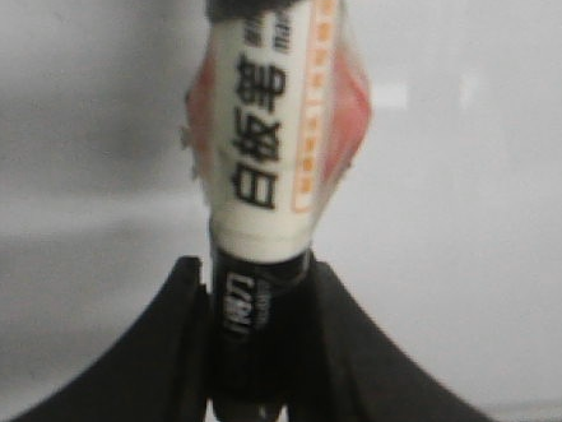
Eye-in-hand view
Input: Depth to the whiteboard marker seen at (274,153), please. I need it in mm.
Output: 85 mm
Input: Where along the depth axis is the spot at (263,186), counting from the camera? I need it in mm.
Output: 88 mm
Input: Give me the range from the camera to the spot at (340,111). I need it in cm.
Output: 9.5 cm
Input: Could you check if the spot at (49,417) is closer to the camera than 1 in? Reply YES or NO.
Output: NO
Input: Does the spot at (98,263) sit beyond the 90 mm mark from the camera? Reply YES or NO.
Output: YES
